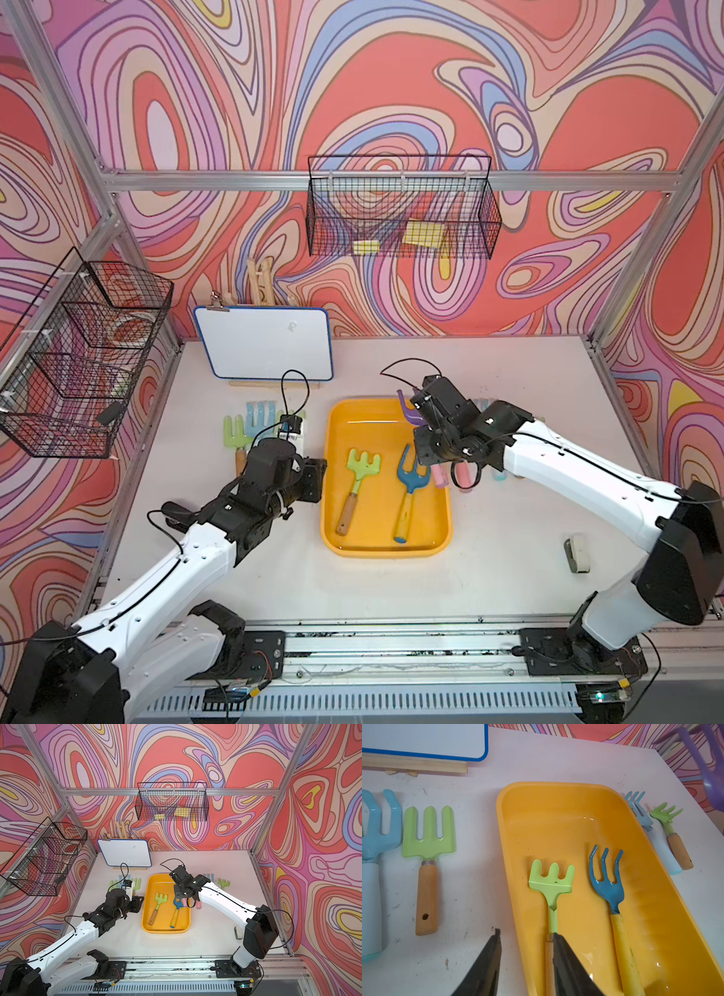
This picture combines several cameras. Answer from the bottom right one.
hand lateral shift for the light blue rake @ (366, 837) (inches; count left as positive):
+8.6
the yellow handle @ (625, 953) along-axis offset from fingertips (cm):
7.8
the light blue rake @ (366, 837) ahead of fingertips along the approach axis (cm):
13.6
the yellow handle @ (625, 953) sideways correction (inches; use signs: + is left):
-5.8
